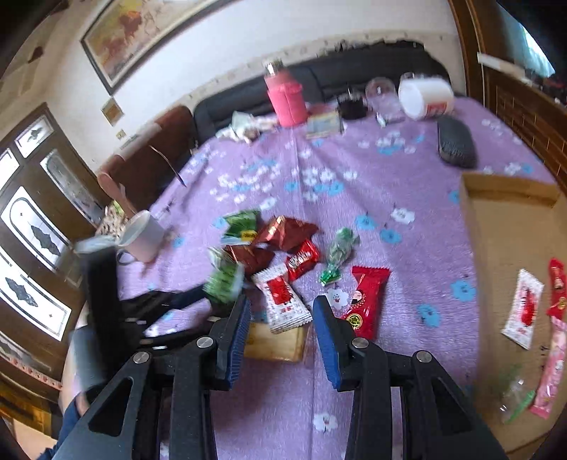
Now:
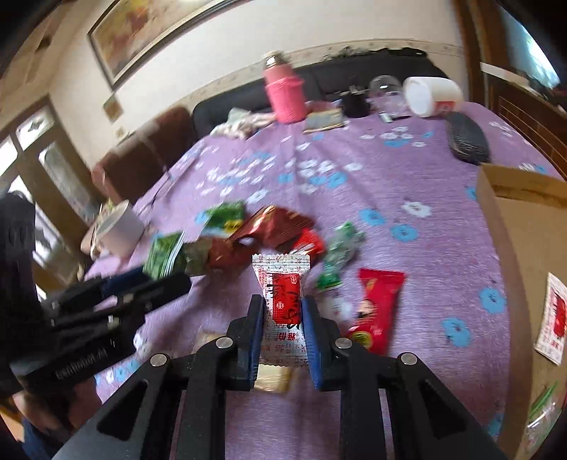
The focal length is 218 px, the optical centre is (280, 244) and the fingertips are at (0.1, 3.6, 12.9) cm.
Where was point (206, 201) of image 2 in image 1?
[222, 208]
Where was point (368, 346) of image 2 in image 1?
[359, 325]
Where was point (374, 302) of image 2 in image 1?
[364, 291]
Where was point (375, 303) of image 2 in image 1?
[365, 292]
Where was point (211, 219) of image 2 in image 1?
[230, 227]
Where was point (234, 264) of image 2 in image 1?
[256, 267]
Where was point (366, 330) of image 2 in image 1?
[358, 313]
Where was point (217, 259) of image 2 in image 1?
[242, 263]
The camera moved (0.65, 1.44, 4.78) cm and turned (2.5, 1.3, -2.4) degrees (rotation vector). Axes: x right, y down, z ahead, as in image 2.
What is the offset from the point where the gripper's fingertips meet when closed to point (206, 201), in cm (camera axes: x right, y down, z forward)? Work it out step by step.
Match in image 1: (222, 208)
Lens distortion: too large to triangulate
Depth by eye ≈ 31.7 cm
Right of the camera ≈ -11.3 cm
Down from the camera ≈ -6.6 cm
From the fingertips = (right, down, depth) − fingertips = (-11.3, -6.6, 31.7) − (0.1, 3.6, 12.9) = (-11.4, -10.2, 18.8) cm
If I closed now, would that point be between the fingertips? no
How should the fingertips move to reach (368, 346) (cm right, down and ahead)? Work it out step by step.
Match in image 1: (359, 325)
Lens distortion: too large to triangulate
Depth by eye ≈ 11.3 cm
Right of the camera ≈ 5.3 cm
Down from the camera ≈ 6.2 cm
From the fingertips = (right, down, depth) − fingertips = (5.3, 6.2, 11.3) − (0.1, 3.6, 12.9) = (5.2, 2.6, -1.6) cm
If I closed now, would that point be between the fingertips? no
